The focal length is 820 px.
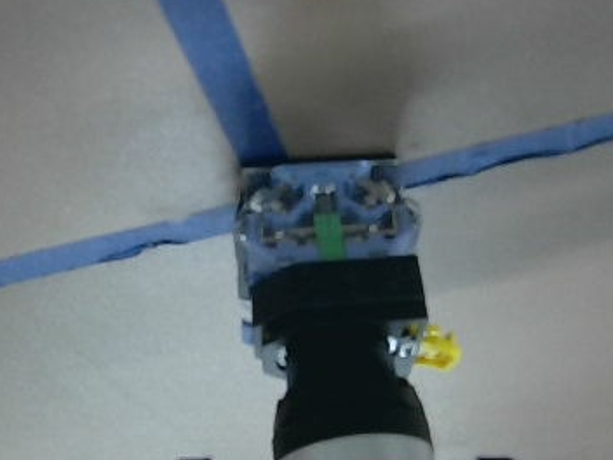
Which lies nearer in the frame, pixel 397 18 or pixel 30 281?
pixel 397 18

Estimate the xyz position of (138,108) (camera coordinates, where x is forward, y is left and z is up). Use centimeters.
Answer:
(15.3, 3.1, 2.2)

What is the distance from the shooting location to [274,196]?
0.157 metres

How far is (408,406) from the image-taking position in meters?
0.136

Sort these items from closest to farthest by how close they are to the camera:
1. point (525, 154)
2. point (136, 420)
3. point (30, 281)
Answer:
point (525, 154)
point (30, 281)
point (136, 420)

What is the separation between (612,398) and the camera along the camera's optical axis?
0.289 meters

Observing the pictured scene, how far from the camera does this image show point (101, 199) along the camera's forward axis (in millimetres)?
174

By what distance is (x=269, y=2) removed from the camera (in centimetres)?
13.6

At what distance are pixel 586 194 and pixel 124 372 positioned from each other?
140mm

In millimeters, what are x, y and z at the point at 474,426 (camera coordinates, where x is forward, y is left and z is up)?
(301, -63, -73)

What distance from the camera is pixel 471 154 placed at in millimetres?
172

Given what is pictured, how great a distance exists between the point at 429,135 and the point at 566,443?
207 millimetres

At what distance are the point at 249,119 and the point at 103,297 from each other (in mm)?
74

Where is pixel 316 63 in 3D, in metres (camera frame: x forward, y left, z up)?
(0.147, -0.002, 0.029)

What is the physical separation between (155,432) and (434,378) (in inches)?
3.96

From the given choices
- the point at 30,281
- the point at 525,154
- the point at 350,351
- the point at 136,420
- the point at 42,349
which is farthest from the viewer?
the point at 136,420

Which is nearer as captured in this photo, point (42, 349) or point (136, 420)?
point (42, 349)

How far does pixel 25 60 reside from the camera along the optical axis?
0.142m

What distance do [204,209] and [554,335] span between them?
121 mm

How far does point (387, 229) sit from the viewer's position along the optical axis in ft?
0.504

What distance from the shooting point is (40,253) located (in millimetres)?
188

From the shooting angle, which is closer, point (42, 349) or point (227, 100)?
point (227, 100)
